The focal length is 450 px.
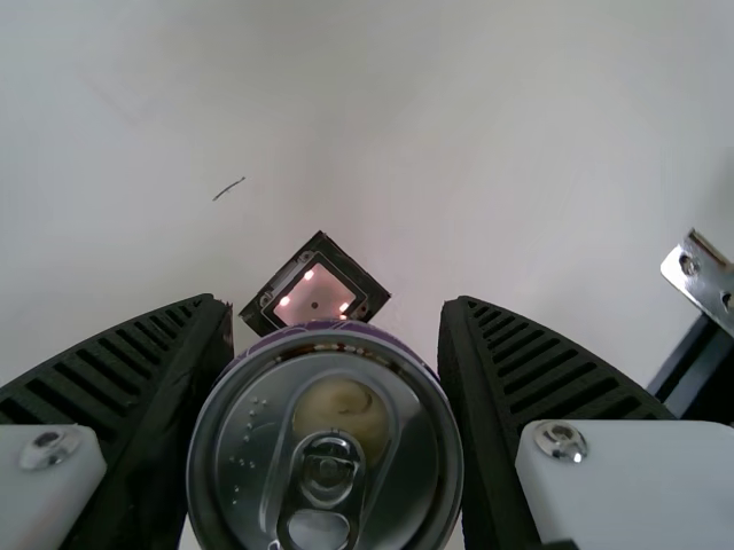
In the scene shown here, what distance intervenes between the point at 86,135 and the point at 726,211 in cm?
40.5

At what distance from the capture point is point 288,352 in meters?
0.095

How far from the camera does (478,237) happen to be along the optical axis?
277 mm

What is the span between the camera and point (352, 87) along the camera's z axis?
27.5cm

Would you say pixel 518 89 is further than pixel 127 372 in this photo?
Yes

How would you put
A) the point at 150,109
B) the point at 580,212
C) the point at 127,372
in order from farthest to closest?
1. the point at 580,212
2. the point at 150,109
3. the point at 127,372

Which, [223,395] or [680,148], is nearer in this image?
[223,395]

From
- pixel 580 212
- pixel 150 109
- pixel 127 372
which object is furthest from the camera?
pixel 580 212

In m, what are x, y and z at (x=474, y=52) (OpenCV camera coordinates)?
(0.068, -0.138, 0.284)

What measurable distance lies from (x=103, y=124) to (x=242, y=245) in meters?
0.107

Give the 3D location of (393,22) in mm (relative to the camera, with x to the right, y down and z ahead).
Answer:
(17, -155, 280)

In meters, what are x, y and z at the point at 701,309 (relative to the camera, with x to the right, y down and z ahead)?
(0.218, 0.027, 0.289)

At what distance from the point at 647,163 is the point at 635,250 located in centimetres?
5.8

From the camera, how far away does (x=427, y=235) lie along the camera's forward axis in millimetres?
273

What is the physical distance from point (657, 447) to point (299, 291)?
21.6 cm

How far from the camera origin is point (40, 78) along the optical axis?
256mm

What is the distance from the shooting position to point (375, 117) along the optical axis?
27.5 cm

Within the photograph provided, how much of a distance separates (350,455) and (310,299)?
17.9 centimetres

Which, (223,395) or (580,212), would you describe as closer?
(223,395)

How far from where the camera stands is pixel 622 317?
28.2cm

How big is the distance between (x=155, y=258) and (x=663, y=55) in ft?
1.150

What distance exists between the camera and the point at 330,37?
0.276 metres

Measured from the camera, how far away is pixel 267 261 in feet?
0.864
